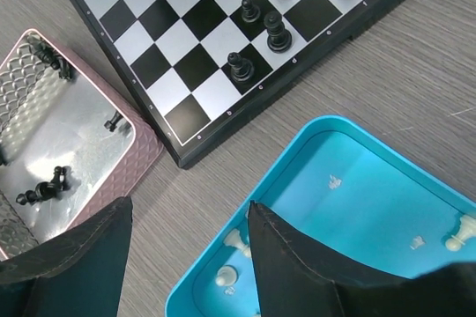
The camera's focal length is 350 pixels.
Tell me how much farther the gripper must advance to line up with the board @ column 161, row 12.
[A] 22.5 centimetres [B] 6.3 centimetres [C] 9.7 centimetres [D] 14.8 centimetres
A
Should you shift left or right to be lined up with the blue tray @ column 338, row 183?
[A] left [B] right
B
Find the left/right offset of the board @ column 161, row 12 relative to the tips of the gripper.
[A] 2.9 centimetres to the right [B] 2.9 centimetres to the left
B
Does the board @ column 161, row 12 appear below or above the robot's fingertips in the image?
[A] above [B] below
A
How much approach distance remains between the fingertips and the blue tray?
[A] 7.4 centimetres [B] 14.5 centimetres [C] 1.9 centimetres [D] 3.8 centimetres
A
